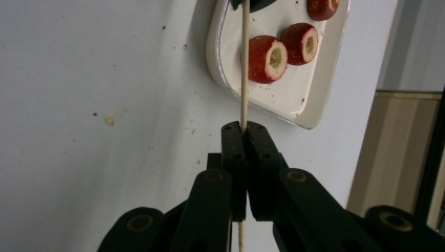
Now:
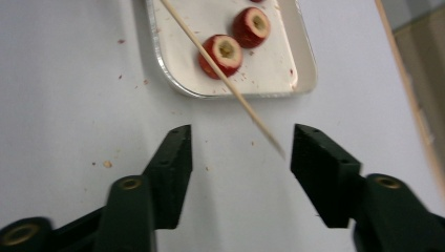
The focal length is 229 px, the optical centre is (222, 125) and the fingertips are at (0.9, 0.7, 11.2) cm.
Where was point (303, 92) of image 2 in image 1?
[304, 127]
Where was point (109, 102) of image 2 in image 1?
[141, 51]
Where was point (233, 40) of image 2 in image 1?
[285, 51]
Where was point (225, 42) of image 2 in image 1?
[278, 49]
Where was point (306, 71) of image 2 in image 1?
[314, 108]
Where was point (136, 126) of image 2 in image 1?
[157, 92]
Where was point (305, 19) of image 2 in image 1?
[338, 59]
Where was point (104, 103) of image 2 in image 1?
[135, 50]
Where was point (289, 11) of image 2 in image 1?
[329, 42]
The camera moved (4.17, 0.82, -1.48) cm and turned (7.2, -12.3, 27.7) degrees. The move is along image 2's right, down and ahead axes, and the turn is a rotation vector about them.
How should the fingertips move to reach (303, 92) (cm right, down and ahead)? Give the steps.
Same point in image 1: (304, 127)
Lens distortion: small
Without the rotation = (304, 127) rotated by (-7.2, 12.3, -27.7) degrees = (360, 102)
Disparity in x = 360 − 303 = 57 px
Pixels from centre = 360 − 222 = 138 px
Depth = (focal length × move right − pixels from centre × move ahead) ÷ disparity = (229 × 4.17 − 138 × (-1.48)) ÷ 57 = (954.93 − (-204.24)) ÷ 57 = 1159.17 ÷ 57 = 20.3 cm
Right of the camera = (x − centre x) × depth ÷ focal length = (303 − 222) × 20.3 ÷ 229 = 7.2 cm
Down from the camera = (y − centre y) × depth ÷ focal length = (92 − 125) × 20.3 ÷ 229 = -2.9 cm
Offset = (right, down, depth) − fingertips = (7.2, -2.9, 20.3) − (0.9, 0.7, 11.2) = (6.3, -3.6, 9.1) cm
Would closing now pinch that exact spot? no
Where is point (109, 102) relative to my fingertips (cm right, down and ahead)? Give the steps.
Same point in image 1: (141, 51)
Lens distortion: small
Without the rotation = (141, 51) rotated by (-7.2, 12.3, -27.7) degrees = (176, 115)
Disparity in x = 176 − 109 = 67 px
Pixels from centre = 176 − 222 = -46 px
Depth = (focal length × move right − pixels from centre × move ahead) ÷ disparity = (229 × 4.17 − (-46) × (-1.48)) ÷ 67 = (954.93 − 68.08) ÷ 67 = 886.85 ÷ 67 = 13.2 cm
Right of the camera = (x − centre x) × depth ÷ focal length = (109 − 222) × 13.2 ÷ 229 = -6.5 cm
Down from the camera = (y − centre y) × depth ÷ focal length = (102 − 125) × 13.2 ÷ 229 = -1.3 cm
Offset = (right, down, depth) − fingertips = (-6.5, -1.3, 13.2) − (0.9, 0.7, 11.2) = (-7.4, -2.0, 2.0) cm
Would closing now pinch that exact spot? no
